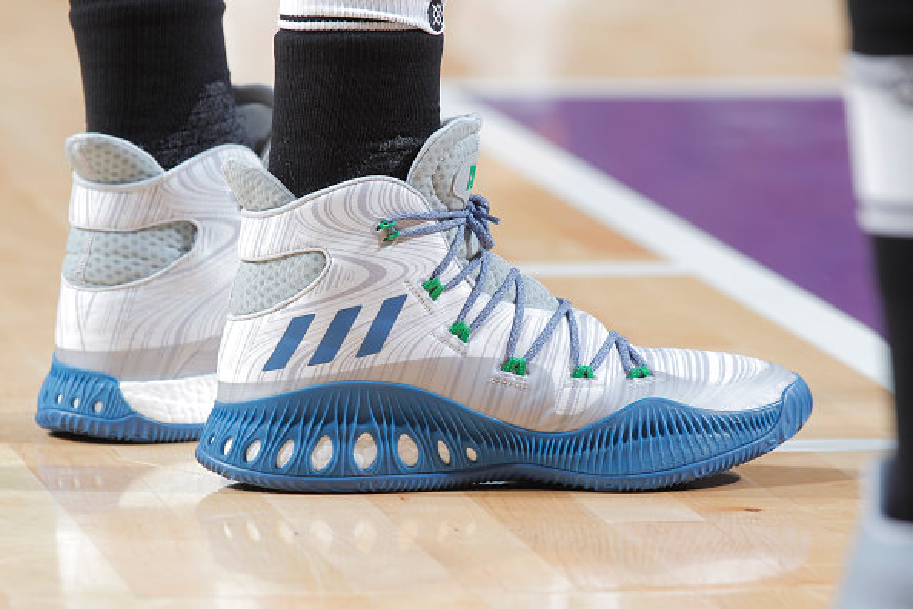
From the image, the width of the black ankle sock at (352, 105) is estimated at 9 cm.
Physically, the blue rubber outsole at (492, 443) is about 32 cm in length.
Looking through the camera, the black ankle sock at (352, 105) is about 123 cm away.
Along the camera's viewing axis, the blue speckled shoelace at (515, 277) is 127 cm out.
